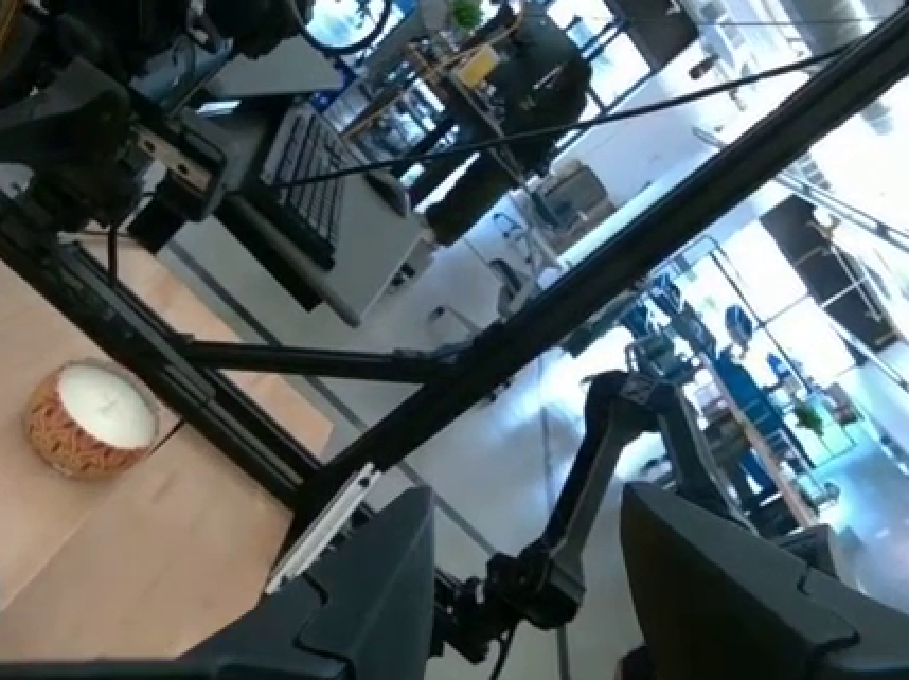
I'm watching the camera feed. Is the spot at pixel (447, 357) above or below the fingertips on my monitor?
Above.

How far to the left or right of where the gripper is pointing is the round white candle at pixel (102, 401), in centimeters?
19.9 cm left.

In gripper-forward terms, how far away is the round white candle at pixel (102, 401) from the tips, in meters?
0.239 m.

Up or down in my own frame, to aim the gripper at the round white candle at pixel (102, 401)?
Down.

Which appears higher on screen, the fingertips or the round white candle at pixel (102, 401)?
The round white candle at pixel (102, 401).

